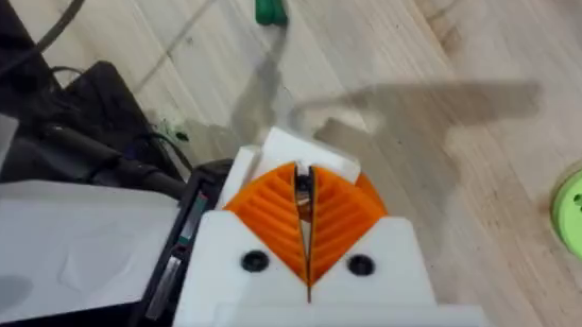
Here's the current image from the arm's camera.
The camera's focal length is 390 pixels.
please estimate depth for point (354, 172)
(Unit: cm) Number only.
20.5
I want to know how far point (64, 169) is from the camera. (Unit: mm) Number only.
220
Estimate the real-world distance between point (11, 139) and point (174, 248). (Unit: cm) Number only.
9.4
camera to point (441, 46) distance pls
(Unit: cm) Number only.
34.0
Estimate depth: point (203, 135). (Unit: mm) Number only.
407
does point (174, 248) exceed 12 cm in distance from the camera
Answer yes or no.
yes
